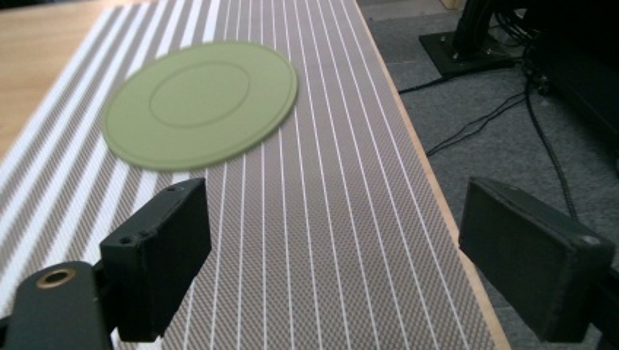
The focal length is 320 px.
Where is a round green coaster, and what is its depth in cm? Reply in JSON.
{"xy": [205, 101], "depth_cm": 25.6}
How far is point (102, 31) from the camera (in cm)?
36.0
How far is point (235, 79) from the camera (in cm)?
26.9
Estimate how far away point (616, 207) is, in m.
0.881
